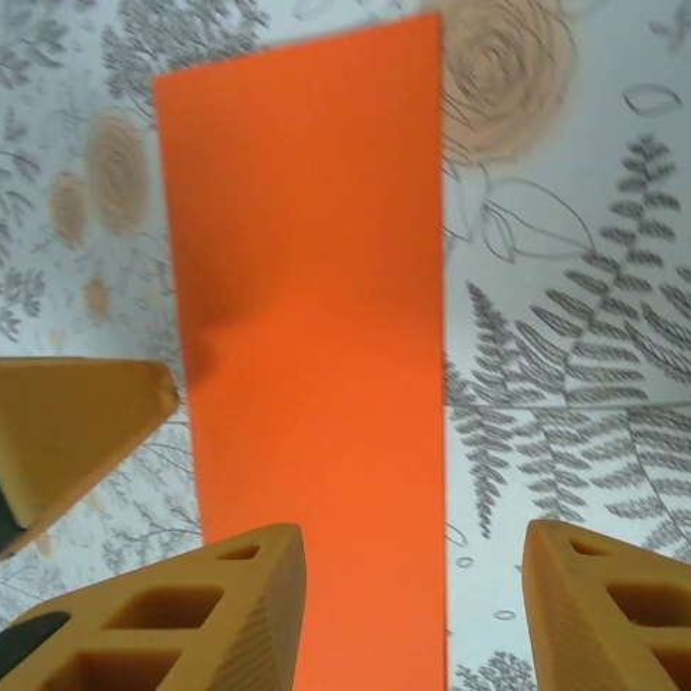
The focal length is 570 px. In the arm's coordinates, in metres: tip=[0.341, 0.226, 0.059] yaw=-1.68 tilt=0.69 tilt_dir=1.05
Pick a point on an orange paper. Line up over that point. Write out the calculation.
Orange paper: at (300, 151)
Where the gripper would land: (530, 465)
Gap right in the picture ≈ -0.062 m
Gap up in the picture ≈ 0.072 m
Picture right, in the arm's axes = (cos(yaw), sin(yaw)) = (cos(-1.68), sin(-1.68)) = (-0.109, -0.994)
Picture up, in the arm's axes = (-sin(yaw), cos(yaw)) = (0.994, -0.109)
Move = gap right × picture right + gap up × picture up = -0.062 × (-0.109, -0.994) + 0.072 × (0.994, -0.109) = (0.078, 0.054) m
Goal = tip + move = (0.341, 0.226) + (0.078, 0.054) = (0.419, 0.280) m
Distance to move = √(0.078² + 0.054²) = 0.095 m
Lined up before the move (within 0.02 m)? 0.095 ≥ 0.02, so no
